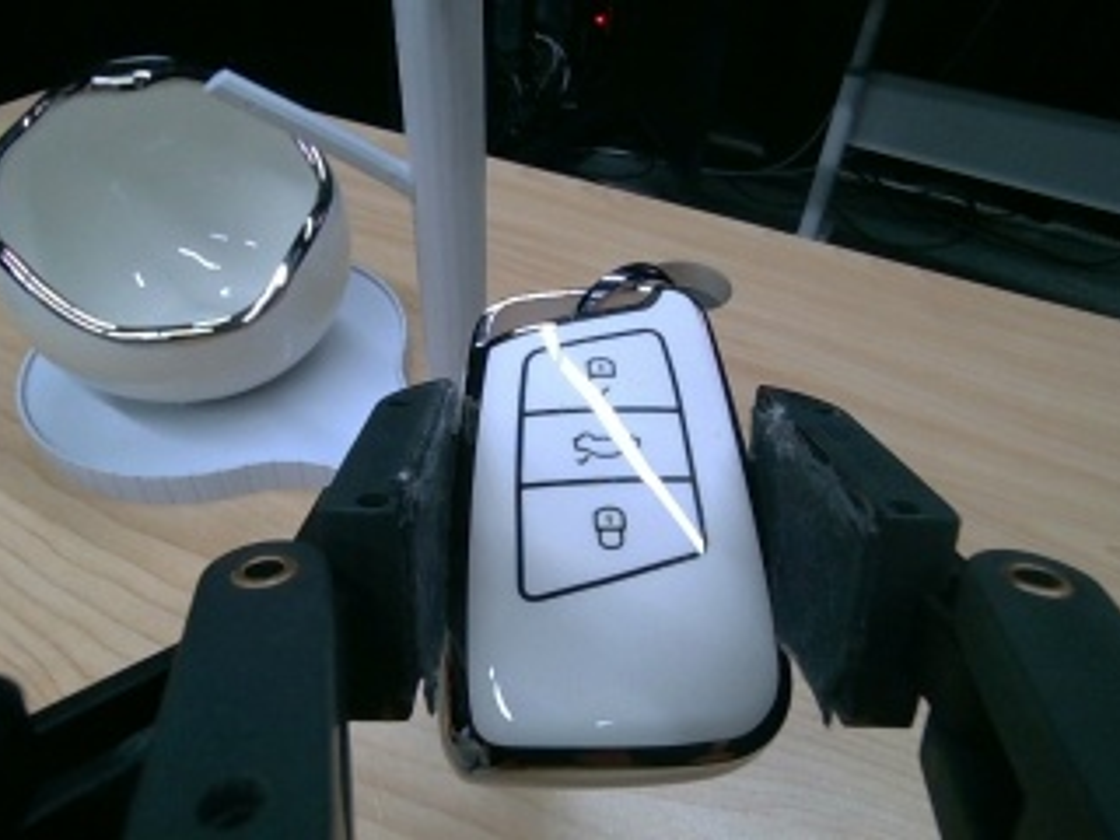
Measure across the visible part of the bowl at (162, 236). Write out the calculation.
Actual size ≈ 13.5 cm
Edges: (3, 136), (316, 341)
Size in pixels = √((316 − 3)² + (341 − 136)²) = 374 px
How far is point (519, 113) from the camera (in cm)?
179.5
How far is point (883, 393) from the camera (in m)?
0.353
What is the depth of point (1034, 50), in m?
1.533
